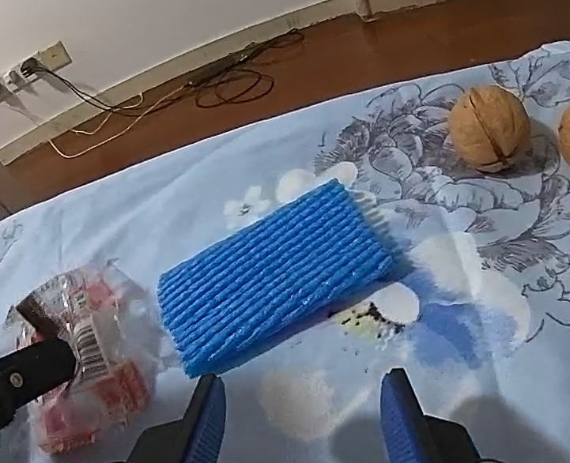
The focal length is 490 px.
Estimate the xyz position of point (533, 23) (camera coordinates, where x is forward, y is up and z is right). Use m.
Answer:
(1.268, 0.658, 0.755)

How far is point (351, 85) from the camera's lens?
126.9 cm

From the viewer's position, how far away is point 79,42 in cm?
149.0

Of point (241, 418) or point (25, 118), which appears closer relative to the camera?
point (241, 418)

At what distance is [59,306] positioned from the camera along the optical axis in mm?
188

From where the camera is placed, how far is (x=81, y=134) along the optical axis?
5.277 feet

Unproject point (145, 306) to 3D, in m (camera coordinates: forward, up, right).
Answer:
(0.212, -0.033, -0.063)

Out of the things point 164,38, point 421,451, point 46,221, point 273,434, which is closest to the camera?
point 421,451

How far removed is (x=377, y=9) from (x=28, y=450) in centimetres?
160.9

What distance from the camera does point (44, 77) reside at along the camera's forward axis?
1.536m

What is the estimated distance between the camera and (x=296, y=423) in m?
0.154

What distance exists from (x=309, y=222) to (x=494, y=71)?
0.405ft

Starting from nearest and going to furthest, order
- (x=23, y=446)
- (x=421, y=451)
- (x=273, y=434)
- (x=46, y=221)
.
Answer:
(x=421, y=451) → (x=273, y=434) → (x=23, y=446) → (x=46, y=221)

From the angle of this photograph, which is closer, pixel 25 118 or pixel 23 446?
pixel 23 446

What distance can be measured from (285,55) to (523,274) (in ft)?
4.754

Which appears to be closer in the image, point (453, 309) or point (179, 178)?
point (453, 309)

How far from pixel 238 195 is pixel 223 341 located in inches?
3.33

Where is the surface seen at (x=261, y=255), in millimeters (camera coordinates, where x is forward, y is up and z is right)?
(195, -10, -9)

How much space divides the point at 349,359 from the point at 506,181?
0.102 m

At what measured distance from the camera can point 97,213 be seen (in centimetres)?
26.3

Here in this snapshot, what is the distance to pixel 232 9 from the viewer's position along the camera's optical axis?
4.997 feet

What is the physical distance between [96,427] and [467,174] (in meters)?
0.189

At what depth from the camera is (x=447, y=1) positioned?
148.3 cm
